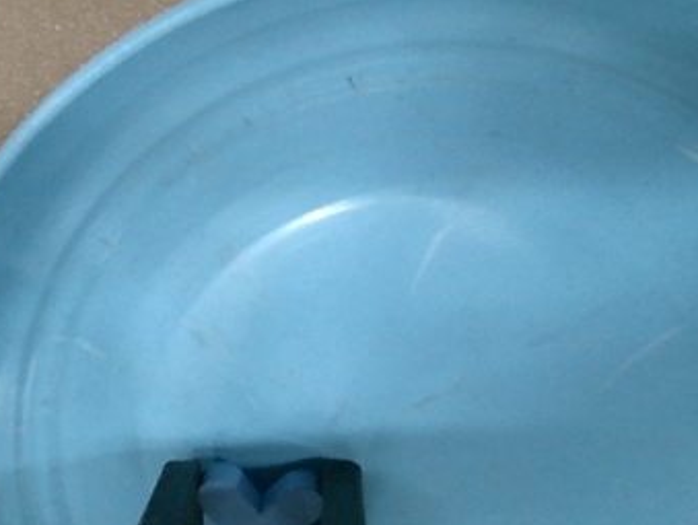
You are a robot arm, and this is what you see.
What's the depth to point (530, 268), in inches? 5.8
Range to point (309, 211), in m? 0.148
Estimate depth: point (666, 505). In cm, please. 15.5
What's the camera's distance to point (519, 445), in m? 0.155
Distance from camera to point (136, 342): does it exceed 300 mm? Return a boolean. false
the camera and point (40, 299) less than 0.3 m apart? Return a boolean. true
